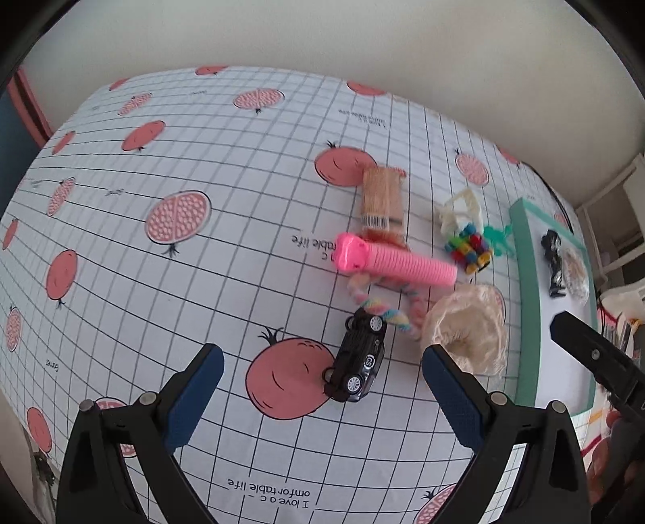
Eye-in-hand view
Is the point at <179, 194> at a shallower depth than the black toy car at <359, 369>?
No.
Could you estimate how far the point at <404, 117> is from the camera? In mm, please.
300 mm.
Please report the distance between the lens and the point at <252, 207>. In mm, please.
216 mm.
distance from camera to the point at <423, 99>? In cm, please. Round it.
36 cm.
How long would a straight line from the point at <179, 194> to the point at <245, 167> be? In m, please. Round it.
0.07 m.
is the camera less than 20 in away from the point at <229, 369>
Yes.
